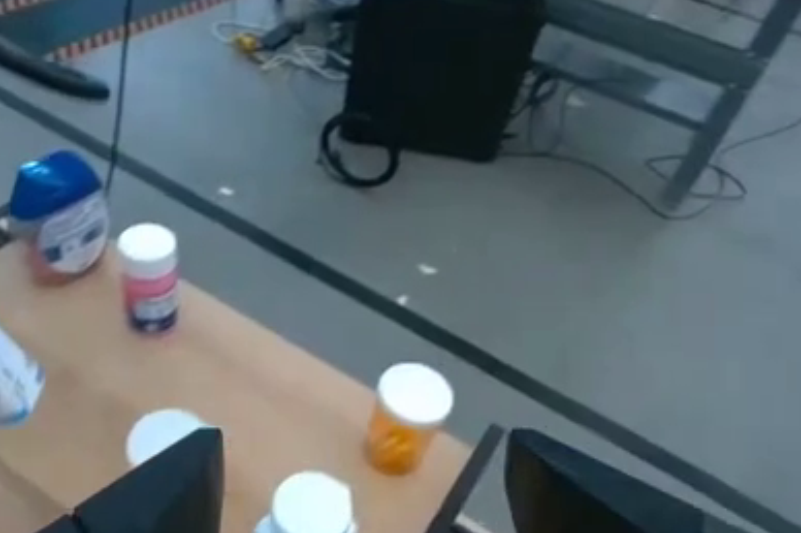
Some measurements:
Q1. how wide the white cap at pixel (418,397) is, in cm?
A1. 4.5 cm

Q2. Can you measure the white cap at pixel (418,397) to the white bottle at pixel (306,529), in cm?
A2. 12.0 cm

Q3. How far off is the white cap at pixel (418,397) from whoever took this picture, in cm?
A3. 40.3 cm

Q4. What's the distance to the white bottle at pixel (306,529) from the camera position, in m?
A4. 0.320 m

